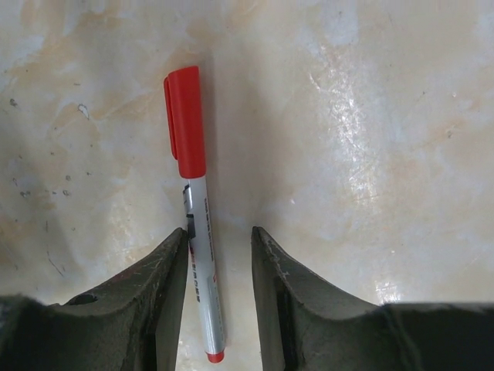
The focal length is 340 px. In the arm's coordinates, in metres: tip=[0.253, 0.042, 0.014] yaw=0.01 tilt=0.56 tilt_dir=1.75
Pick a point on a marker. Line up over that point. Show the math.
Marker: at (181, 81)
Where the gripper would land: (220, 231)
Offset right in the picture ≈ -0.012 m
Offset up in the picture ≈ 0.065 m
Picture right, in the arm's axes = (cos(yaw), sin(yaw)) = (cos(0.01), sin(0.01)) = (1.000, 0.010)
Picture up, in the arm's axes = (-sin(yaw), cos(yaw)) = (-0.010, 1.000)
Move = offset right * picture right + offset up * picture up = -0.012 * (1.000, 0.010) + 0.065 * (-0.010, 1.000) = (-0.013, 0.065) m
Target = tip + move = (0.253, 0.042) + (-0.013, 0.065) = (0.240, 0.107) m
Length of the move = sqrt((-0.013)^2 + 0.065^2) = 0.066 m
Already lined up (within 0.02 m)? 0.066 >= 0.02, so no
